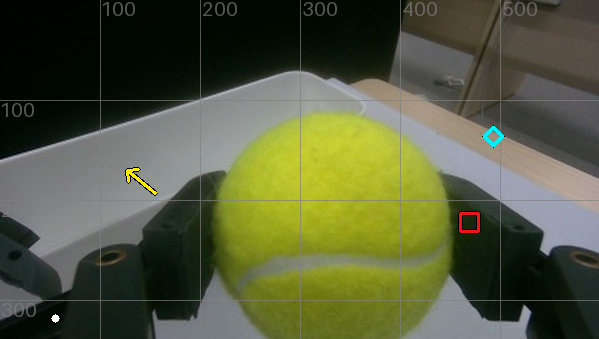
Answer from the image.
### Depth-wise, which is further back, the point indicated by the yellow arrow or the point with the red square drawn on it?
My answer is the point indicated by the yellow arrow.

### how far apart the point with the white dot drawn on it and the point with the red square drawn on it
Roughly 95 millimeters.

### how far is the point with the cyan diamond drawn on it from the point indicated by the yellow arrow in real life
About 446 millimeters, straight-line.

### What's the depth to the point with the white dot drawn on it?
Approximately 60 millimeters.

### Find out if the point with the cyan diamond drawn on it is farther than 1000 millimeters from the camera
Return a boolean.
False

